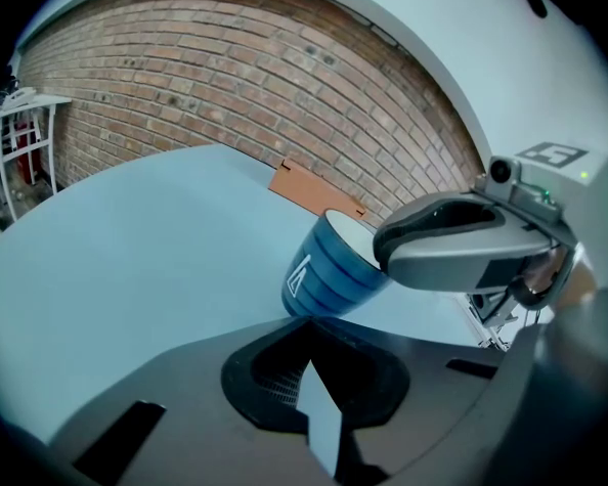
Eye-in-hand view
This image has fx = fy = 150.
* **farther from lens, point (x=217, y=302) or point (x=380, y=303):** point (x=380, y=303)
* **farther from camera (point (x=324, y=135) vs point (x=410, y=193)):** point (x=410, y=193)
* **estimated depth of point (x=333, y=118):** 0.44 m
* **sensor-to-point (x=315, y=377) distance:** 0.11 m
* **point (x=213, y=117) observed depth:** 0.40 m
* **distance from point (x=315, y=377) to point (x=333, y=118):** 0.65 m
